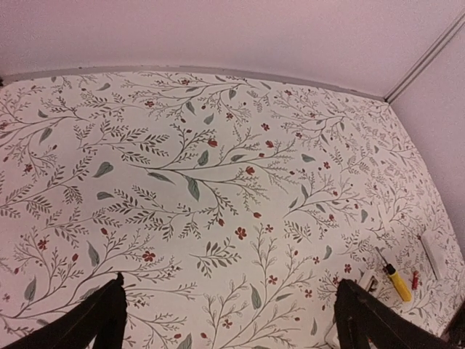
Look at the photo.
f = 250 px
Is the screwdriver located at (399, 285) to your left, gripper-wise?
no
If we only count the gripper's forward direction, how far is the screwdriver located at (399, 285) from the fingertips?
Roughly 7 in.
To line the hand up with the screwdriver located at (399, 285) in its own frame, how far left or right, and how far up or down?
Right: 13 in, then down: 10 in.
